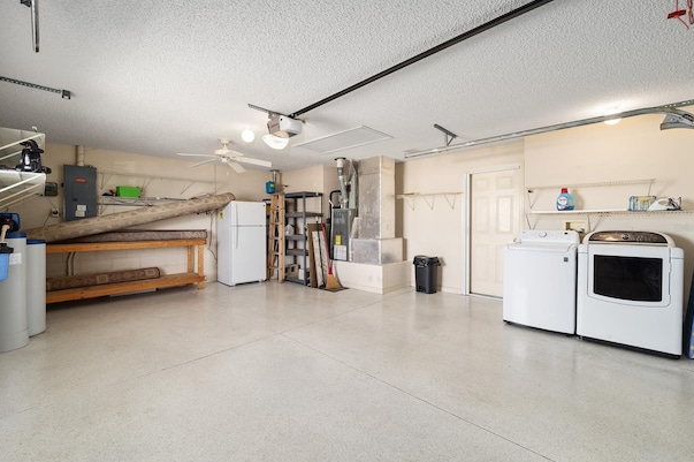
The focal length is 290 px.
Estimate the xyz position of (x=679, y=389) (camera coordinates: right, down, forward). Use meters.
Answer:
(2.57, 1.23, 2.28)

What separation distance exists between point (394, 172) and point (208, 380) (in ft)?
16.1

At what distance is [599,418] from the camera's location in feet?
6.32

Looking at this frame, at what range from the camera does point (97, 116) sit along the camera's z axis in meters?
3.48

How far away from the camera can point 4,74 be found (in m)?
2.42

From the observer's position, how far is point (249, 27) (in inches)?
73.2

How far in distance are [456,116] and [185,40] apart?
287cm

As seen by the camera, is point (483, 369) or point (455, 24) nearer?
point (455, 24)

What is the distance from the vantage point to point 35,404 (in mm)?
2045

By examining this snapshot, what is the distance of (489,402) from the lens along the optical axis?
2088 mm

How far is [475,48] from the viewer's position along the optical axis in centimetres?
212

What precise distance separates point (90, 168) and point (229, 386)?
4.89 m

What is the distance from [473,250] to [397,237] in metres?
1.51

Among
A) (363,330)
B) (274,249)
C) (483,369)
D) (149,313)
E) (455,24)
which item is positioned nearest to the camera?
(455,24)

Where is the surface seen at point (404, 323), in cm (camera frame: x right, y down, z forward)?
(74, 118, 376)

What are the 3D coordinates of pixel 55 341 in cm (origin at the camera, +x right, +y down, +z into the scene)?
(-311, 118, 313)

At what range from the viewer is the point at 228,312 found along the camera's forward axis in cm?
421

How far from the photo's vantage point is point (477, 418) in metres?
1.92

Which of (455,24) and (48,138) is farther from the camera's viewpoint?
(48,138)

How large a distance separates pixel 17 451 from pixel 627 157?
5.87 metres

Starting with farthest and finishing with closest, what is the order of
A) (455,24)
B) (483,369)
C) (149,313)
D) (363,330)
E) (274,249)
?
1. (274,249)
2. (149,313)
3. (363,330)
4. (483,369)
5. (455,24)

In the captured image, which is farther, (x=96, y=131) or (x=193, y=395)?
(x=96, y=131)

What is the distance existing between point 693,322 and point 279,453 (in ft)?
12.7
